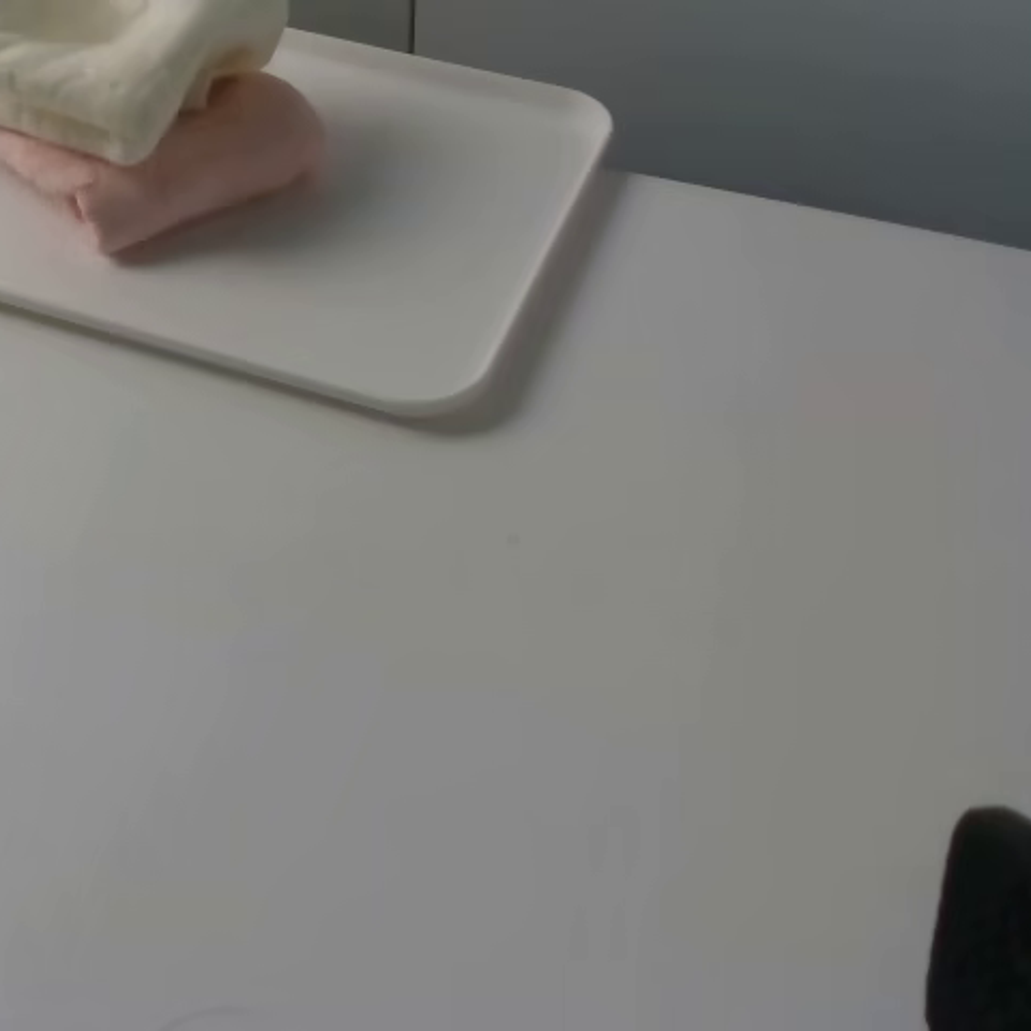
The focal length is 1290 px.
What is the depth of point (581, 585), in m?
0.469
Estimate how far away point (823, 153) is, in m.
0.734
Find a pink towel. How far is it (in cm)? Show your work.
Pixel: (243, 149)
Edges: (32, 185), (323, 142)
Size in pixels = √((323 − 32)² + (185 − 142)²) = 294 px
Actual size ≈ 13.9 cm
Depth = focal length × actual size / size in pixels = 1290 × 13.9 / 294 = 61.0 cm
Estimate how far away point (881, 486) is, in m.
0.505
